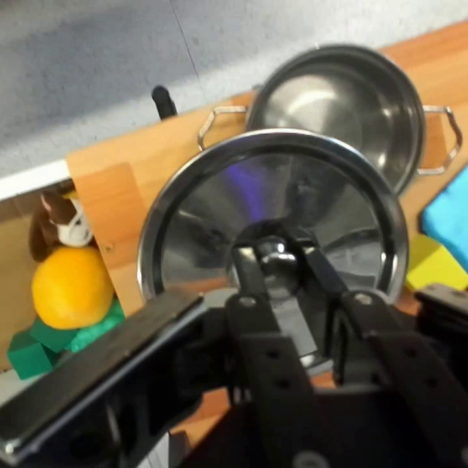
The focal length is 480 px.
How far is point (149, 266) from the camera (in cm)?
17.9
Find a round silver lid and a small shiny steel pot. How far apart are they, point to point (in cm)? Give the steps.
Round silver lid: at (285, 174), depth ≈ 17.2 cm
Small shiny steel pot: at (340, 93), depth ≈ 28.0 cm
Offset across the image ≈ 7.9 cm
Depth offset = 28.0 - 17.2 = 10.8 cm
Distance = √(offset across the image² + depth offset²) = √(7.9² + 10.8²) = 13.4 cm
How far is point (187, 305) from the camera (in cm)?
12.0
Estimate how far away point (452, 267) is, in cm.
27.7
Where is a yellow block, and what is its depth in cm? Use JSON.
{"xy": [435, 267], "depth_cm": 27.8}
